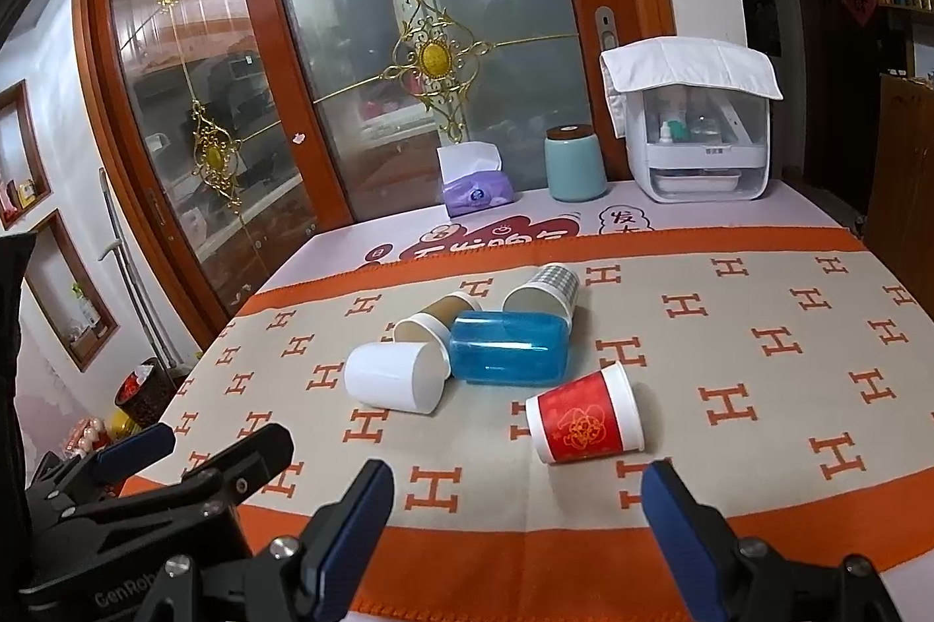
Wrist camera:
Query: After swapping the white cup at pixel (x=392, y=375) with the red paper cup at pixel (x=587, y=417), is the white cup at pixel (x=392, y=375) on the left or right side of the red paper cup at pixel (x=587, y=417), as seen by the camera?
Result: Right
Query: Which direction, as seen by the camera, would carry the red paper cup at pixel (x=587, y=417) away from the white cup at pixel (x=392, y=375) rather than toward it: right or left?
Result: Right
